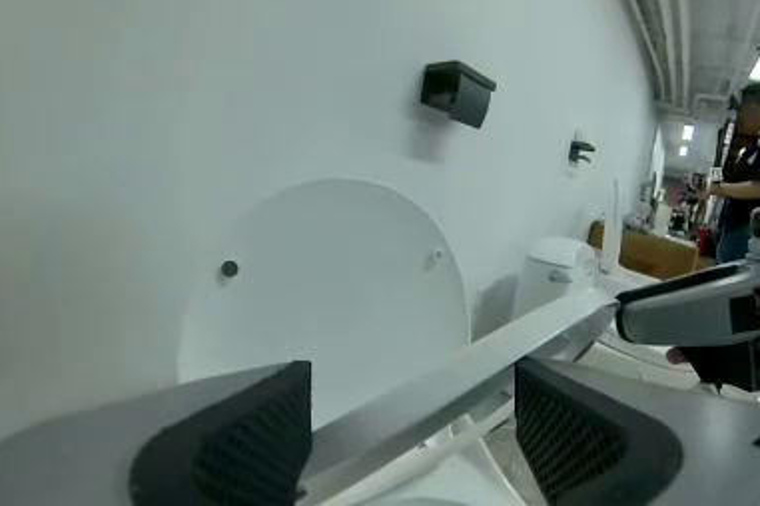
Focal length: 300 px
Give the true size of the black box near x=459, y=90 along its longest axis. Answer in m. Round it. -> 0.18 metres.
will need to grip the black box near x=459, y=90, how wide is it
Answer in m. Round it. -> 0.13 metres.
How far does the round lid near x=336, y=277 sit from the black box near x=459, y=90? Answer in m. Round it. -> 0.53 metres.
